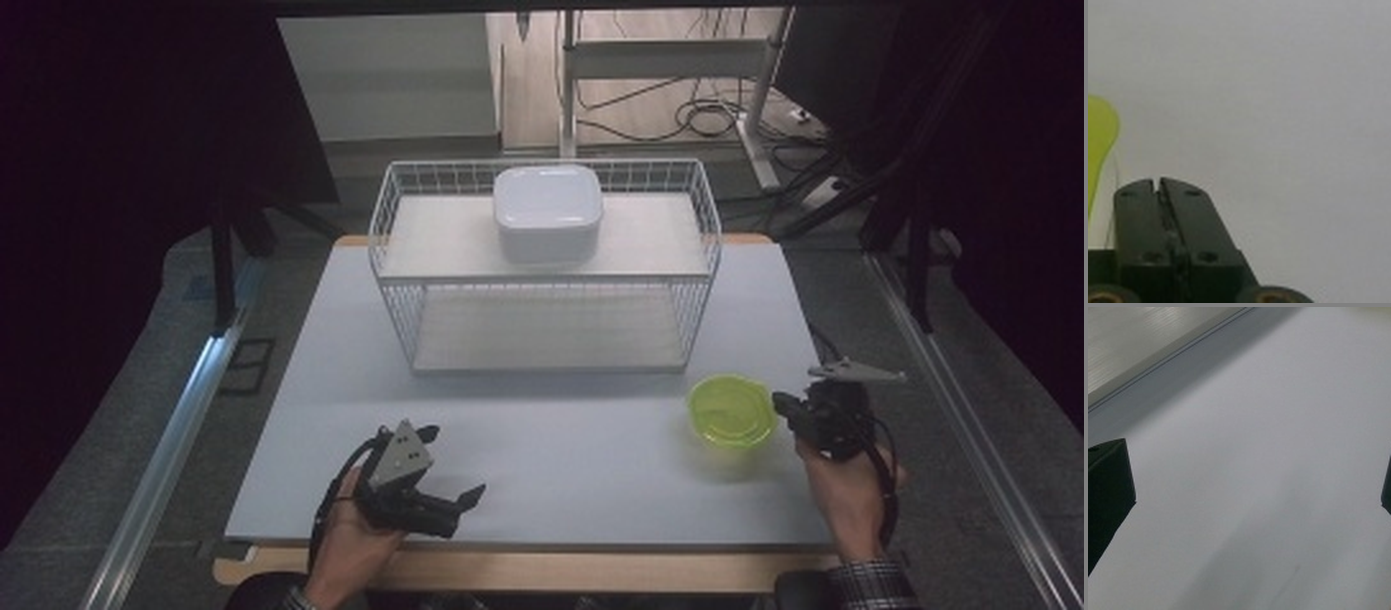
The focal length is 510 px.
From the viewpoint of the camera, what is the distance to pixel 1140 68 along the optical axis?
20.4cm

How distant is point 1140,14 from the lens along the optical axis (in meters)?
0.220

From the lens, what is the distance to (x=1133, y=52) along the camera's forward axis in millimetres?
208

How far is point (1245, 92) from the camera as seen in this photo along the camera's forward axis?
0.204 metres

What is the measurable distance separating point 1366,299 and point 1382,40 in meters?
0.110

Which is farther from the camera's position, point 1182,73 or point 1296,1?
point 1296,1

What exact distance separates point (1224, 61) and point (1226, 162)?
0.154ft

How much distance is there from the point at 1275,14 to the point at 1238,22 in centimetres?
1.6

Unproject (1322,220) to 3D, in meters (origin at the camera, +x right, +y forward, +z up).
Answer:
(0.027, 0.181, -0.023)

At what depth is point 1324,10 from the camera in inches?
9.24

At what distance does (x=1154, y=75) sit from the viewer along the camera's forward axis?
203mm

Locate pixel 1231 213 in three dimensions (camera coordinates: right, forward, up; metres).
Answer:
(-0.003, 0.177, -0.021)

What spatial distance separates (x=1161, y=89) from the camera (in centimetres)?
20.0

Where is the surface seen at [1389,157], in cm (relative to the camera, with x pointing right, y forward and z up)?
(5.1, 19.8, -0.3)

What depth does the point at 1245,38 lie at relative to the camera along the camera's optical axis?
22.0cm

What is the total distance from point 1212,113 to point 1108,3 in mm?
73

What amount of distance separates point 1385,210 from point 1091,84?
0.116m

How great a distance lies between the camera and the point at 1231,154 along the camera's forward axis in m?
0.188

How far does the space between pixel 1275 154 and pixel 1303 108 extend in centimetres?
2.4
